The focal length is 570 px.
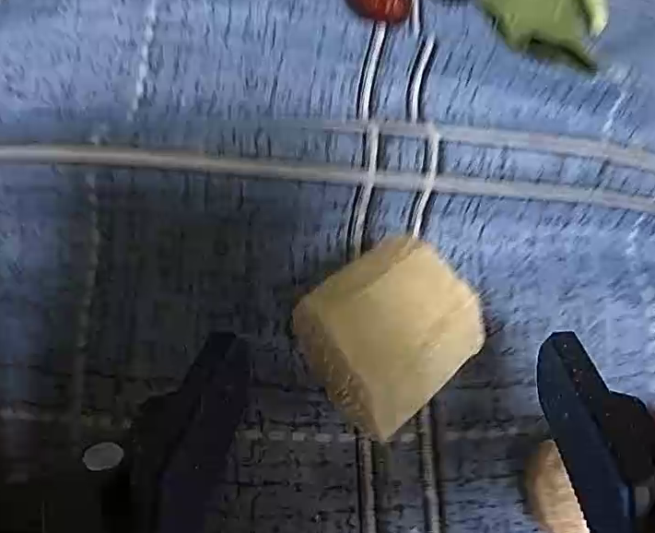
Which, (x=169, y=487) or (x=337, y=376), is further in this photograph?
(x=337, y=376)

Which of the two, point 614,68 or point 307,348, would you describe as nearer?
point 307,348

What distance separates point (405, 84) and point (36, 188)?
11.1 cm

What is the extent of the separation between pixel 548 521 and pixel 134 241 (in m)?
0.122

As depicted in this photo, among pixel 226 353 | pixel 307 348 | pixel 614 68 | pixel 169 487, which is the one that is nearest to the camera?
pixel 169 487

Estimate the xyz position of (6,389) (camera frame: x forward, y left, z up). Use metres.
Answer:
(0.122, 0.079, -0.032)

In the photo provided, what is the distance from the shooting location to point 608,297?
15.0 centimetres

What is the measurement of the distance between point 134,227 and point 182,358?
0.036m

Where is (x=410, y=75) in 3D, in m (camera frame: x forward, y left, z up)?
(0.164, -0.025, 0.058)

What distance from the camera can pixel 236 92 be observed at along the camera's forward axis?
0.153 meters

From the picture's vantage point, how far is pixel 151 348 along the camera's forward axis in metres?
0.131

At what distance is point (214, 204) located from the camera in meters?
0.143

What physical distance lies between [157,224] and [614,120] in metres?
0.151

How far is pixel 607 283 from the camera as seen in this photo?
0.152 metres

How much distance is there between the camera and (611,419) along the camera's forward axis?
8.3 centimetres

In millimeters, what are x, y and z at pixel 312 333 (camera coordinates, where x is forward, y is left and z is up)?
(117, 3, -14)

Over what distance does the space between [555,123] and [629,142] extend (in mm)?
31

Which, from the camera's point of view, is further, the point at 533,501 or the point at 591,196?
the point at 591,196

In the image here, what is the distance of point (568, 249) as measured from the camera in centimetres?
15.4

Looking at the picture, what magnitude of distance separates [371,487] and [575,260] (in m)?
0.086

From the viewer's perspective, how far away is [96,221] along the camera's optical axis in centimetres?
13.9

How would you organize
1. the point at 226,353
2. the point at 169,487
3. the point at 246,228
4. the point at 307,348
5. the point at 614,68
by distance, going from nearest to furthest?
the point at 169,487, the point at 226,353, the point at 307,348, the point at 246,228, the point at 614,68

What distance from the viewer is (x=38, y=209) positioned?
0.136 meters
